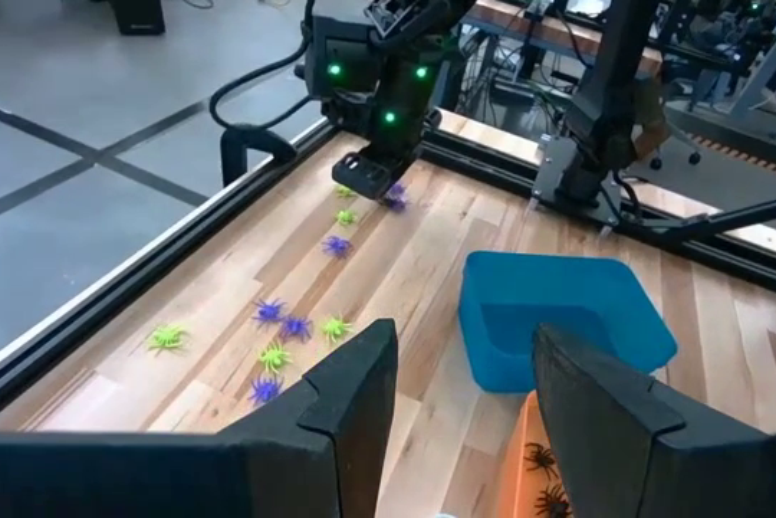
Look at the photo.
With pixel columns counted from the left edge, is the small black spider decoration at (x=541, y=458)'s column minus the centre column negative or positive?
positive

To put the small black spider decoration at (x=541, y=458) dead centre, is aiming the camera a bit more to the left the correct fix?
no

